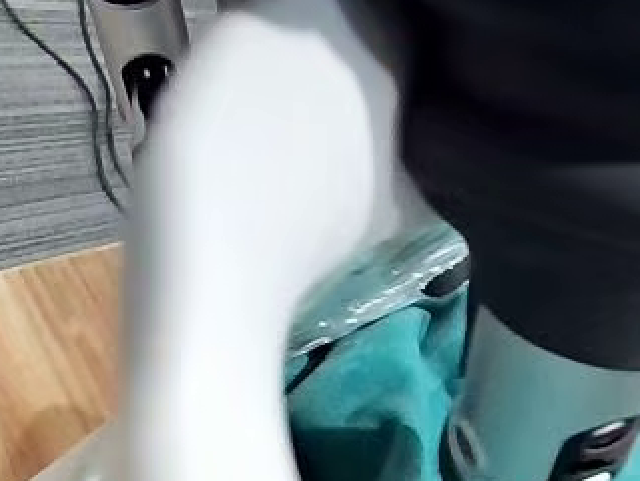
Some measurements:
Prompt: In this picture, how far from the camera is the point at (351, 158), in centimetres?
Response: approx. 5.6 centimetres

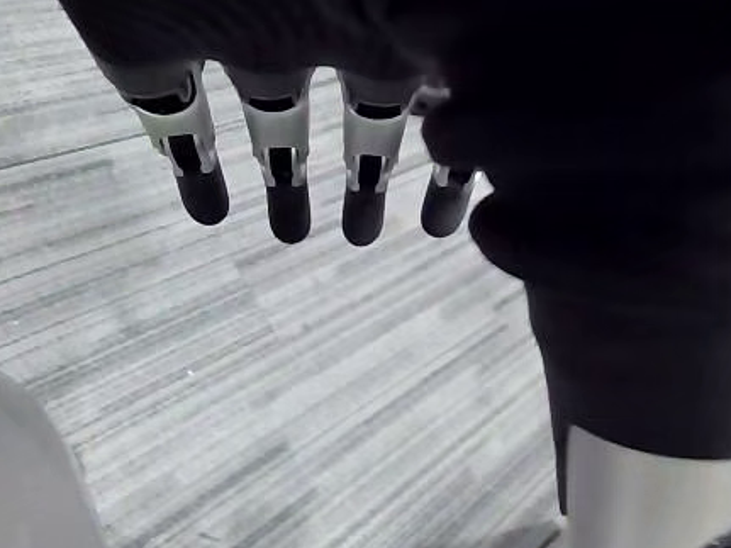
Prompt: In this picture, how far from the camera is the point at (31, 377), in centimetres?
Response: approx. 52.3 centimetres

